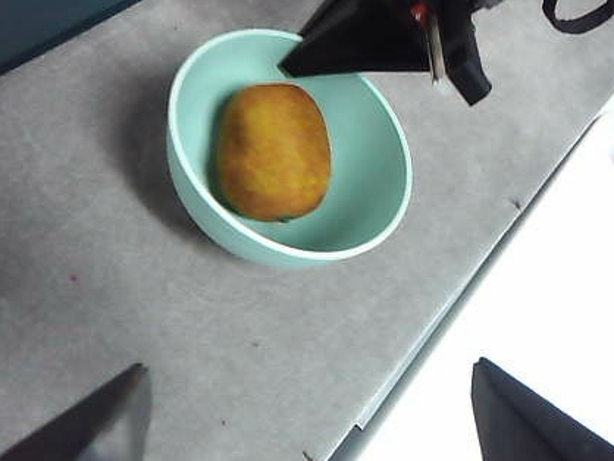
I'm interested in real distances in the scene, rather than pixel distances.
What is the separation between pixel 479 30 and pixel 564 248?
0.571 feet

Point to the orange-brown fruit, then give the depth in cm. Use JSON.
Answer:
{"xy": [272, 149], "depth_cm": 32.1}

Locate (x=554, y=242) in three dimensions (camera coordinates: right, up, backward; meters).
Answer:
(0.163, -0.008, -0.438)

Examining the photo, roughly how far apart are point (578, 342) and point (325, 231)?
18.5 cm

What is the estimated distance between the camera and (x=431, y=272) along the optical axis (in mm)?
392

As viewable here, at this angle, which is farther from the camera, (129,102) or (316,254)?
(129,102)

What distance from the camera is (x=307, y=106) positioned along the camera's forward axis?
337mm

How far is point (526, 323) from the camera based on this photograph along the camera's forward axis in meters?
0.405

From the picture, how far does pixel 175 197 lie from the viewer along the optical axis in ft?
1.141

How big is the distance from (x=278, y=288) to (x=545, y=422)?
0.260 m

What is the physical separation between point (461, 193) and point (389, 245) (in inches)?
2.78

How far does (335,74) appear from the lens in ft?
1.110

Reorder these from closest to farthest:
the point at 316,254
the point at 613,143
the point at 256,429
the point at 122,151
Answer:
the point at 316,254
the point at 256,429
the point at 122,151
the point at 613,143

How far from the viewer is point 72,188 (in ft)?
1.078

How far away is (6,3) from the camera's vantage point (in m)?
0.348

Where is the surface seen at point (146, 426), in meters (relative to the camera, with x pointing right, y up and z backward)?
(-0.029, -0.035, -0.121)

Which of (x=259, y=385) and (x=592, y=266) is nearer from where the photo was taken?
(x=259, y=385)

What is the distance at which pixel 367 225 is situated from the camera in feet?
1.088
